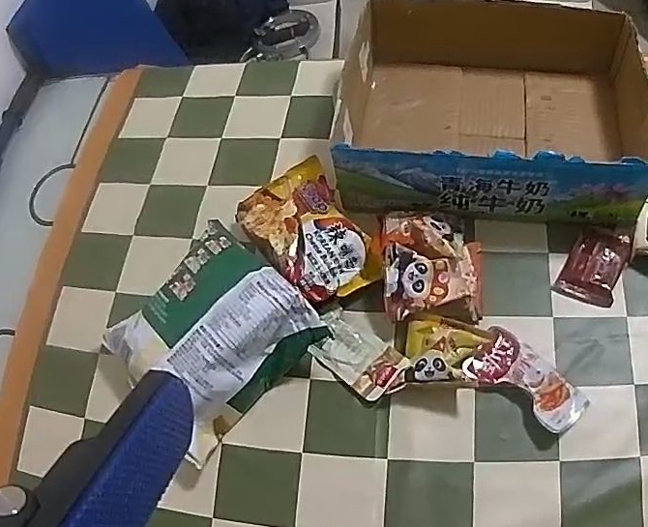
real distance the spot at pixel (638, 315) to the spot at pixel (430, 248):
22.7 cm
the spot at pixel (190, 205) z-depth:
69.1 cm
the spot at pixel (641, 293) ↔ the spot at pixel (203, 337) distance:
43.7 cm
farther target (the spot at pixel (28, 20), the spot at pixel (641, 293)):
the spot at pixel (28, 20)
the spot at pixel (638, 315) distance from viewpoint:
54.3 cm
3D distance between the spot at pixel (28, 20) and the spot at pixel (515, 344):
81.7 cm
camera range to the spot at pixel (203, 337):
51.8 cm
